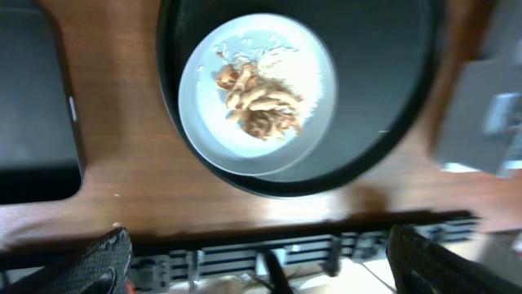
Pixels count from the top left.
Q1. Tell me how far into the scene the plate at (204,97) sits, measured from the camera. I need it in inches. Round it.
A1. 12

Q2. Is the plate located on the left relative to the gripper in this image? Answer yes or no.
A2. Yes.

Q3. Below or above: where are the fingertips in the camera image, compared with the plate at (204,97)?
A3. Below.

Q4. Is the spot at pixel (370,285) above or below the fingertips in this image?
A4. Below.

